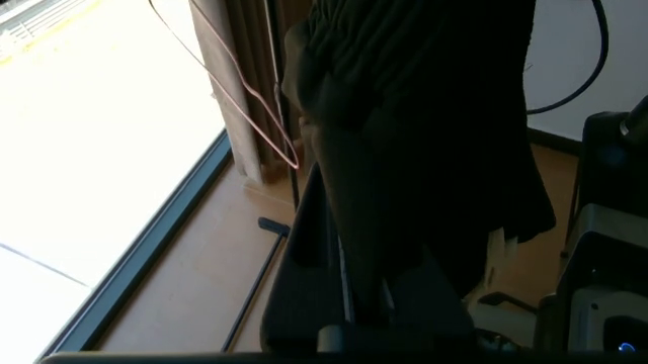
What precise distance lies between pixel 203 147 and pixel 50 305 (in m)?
0.848

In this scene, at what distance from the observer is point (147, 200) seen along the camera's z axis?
140.1 centimetres

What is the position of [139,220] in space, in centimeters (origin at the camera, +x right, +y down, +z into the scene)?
(-76.6, 16.6, 139.4)

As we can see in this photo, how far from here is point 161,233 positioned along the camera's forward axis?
4.469 feet

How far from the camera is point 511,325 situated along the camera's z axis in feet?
3.248

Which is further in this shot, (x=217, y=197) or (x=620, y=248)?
(x=217, y=197)

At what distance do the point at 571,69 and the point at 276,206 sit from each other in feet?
4.349

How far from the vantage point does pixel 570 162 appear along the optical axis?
1.533 meters

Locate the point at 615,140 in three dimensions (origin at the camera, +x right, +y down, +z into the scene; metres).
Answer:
(0.486, -0.069, 0.530)

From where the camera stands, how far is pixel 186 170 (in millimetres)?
1542

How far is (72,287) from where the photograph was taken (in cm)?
120.8

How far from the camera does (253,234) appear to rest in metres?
1.391

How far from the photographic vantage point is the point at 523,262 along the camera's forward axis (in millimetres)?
1286

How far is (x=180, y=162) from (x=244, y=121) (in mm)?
440

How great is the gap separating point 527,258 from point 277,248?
1.002 meters

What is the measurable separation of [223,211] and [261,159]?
0.288 metres

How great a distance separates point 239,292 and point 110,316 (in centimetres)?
47.1

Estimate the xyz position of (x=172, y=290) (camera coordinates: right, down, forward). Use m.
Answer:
(-0.566, 0.421, 1.264)

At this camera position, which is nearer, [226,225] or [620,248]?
[620,248]

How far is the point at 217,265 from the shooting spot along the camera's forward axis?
1317 millimetres
